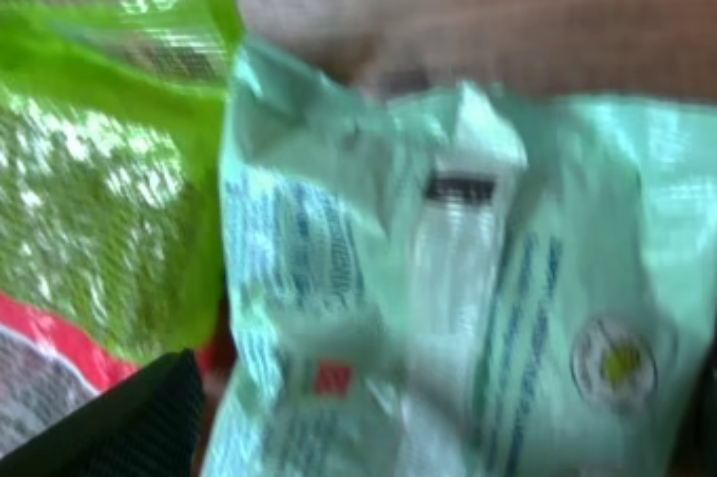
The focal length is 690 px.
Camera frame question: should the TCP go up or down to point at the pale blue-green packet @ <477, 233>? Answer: Up.
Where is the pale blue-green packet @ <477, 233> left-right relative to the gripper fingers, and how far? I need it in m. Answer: 0.004m right.
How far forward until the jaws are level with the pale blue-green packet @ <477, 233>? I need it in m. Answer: 0.009m.
